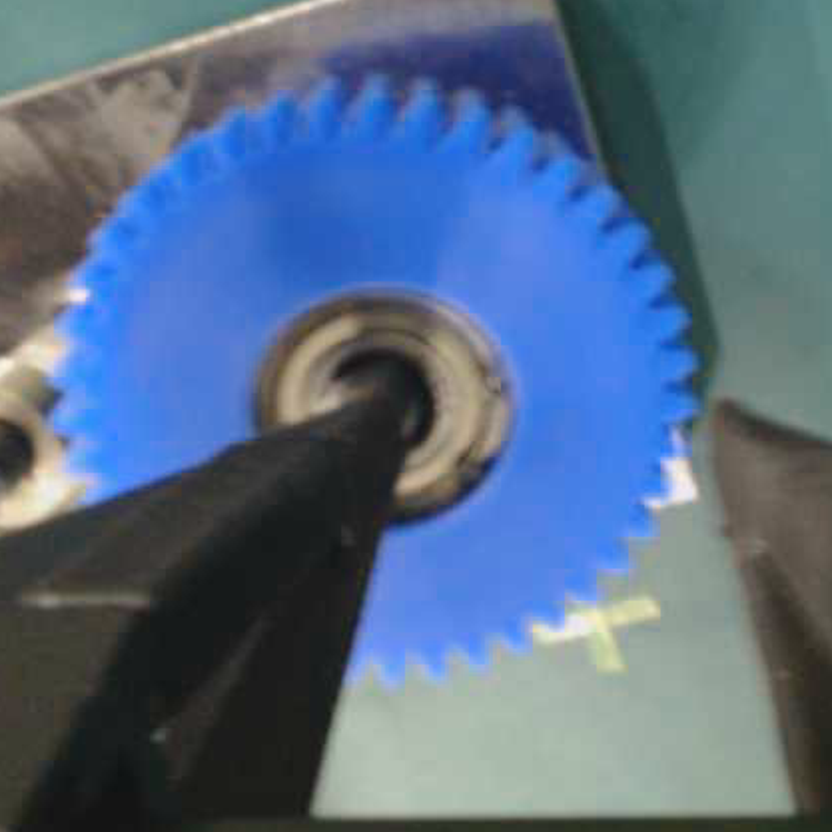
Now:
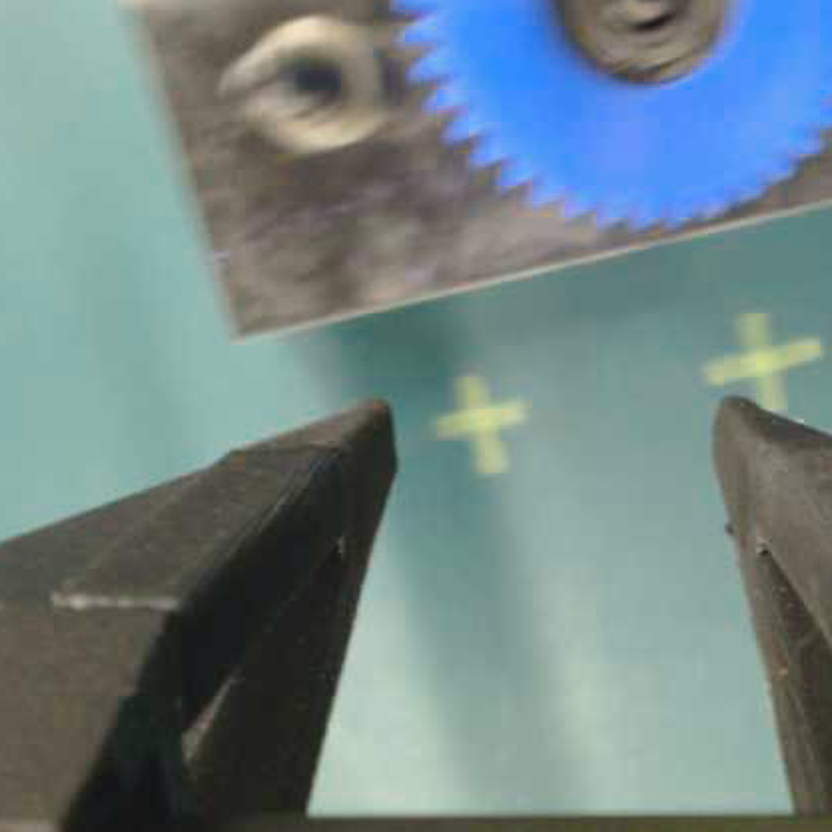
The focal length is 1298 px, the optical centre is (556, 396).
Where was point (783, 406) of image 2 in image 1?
[618, 663]
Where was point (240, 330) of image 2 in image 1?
out of view
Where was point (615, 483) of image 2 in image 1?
[439, 743]
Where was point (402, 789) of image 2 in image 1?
out of view
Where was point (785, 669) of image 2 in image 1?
on the gripper
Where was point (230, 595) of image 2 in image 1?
on the gripper
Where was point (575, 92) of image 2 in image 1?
hidden
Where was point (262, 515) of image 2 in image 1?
on the gripper
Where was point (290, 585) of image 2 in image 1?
on the gripper
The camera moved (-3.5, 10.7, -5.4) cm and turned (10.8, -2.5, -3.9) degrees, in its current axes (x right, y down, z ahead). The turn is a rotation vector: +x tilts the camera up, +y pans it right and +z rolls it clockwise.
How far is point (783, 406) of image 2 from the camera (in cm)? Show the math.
In image 1: (618, 663)
Lens distortion: small
With the camera's turn undone = (618, 663) rotated by (-10.8, 2.5, 3.9) degrees = (652, 939)
Disparity in y = 939 - 406 = 533 px
Pixels from centre = 939 - 396 = 543 px
Depth = (focal length · move down - pixels from centre · move ahead) / disparity = (1298 · 10.7 - 543 · (-5.4)) / 533 = (13888.6 - (-2932.2)) / 533 = 16820.8 / 533 = 31.6 cm
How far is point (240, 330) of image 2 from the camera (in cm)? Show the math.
In image 1: out of view, so can't triangulate
Depth by eye ≈ 30.0 cm
